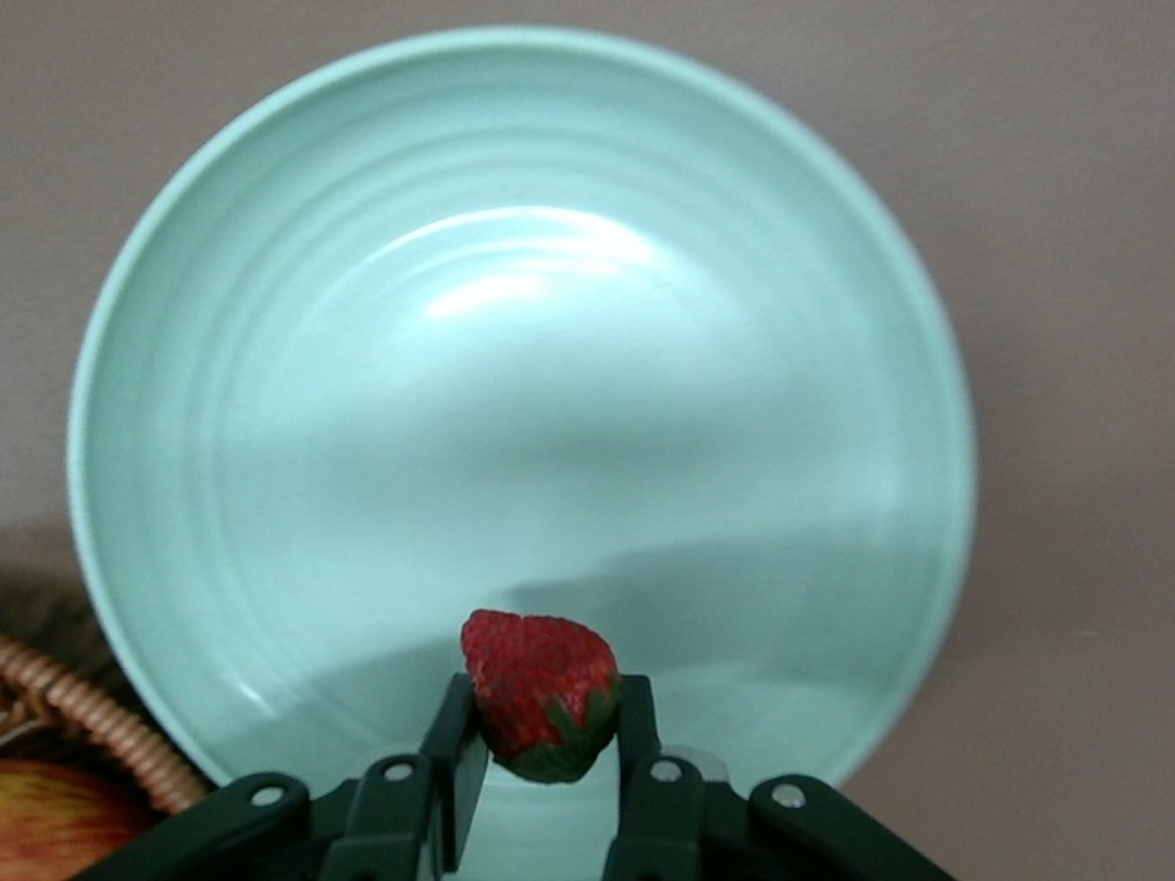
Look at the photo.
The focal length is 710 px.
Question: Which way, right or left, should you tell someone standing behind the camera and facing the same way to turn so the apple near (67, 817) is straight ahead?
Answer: left

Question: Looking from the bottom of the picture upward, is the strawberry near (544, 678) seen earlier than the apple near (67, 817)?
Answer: no

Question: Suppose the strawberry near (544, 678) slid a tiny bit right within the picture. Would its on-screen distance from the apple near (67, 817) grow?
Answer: yes

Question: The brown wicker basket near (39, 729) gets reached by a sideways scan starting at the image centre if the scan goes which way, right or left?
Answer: left

